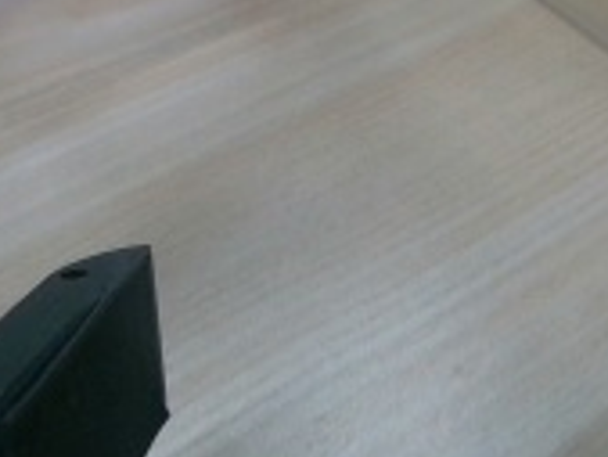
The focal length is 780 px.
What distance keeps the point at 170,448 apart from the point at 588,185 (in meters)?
0.089

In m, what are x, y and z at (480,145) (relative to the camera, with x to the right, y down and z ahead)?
(0.036, -0.017, 0.153)

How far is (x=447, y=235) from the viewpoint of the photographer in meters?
0.141

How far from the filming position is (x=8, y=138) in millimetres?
160

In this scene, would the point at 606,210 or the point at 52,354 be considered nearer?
the point at 52,354

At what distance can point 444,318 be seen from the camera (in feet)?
0.431

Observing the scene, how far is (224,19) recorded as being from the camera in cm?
17.8

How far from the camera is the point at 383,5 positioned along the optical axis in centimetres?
17.9

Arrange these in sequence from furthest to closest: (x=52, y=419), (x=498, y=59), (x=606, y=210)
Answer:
1. (x=498, y=59)
2. (x=606, y=210)
3. (x=52, y=419)

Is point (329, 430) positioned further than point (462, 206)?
No

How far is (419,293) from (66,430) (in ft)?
0.242

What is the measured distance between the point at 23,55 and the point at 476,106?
0.318ft

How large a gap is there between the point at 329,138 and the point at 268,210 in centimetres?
2.1

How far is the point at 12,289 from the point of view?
0.460ft

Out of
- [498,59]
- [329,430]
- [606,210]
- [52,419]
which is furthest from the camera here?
[498,59]

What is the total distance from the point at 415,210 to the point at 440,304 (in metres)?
0.020

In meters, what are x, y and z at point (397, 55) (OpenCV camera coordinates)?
(0.021, -0.038, 0.169)

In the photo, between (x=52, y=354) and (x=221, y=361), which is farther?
(x=221, y=361)

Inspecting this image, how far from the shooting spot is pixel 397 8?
0.584ft

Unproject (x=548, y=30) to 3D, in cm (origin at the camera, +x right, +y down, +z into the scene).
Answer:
(5.5, -4.5, 17.1)

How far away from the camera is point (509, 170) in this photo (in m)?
0.149

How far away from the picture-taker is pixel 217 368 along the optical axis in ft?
0.422

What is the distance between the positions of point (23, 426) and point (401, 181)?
3.75 inches
